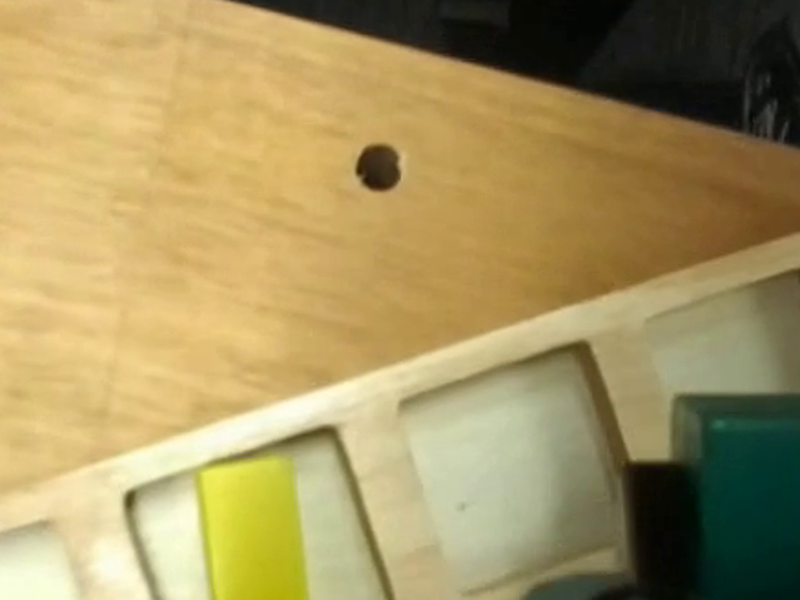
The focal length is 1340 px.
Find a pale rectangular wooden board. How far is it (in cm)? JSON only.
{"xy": [396, 500], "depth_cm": 24.5}
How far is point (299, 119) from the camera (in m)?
0.259
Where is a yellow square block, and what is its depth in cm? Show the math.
Pixel: (254, 558)
Edges: (205, 565), (302, 552)
Apparent span = sqrt((302 - 205)^2 + (565 - 552)^2) = 98 px
Real span ≈ 1.6 cm
Depth = focal length * real span / apparent span = 1340 * 1.6 / 98 = 21.9 cm
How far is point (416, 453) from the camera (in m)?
0.255
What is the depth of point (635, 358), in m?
0.260
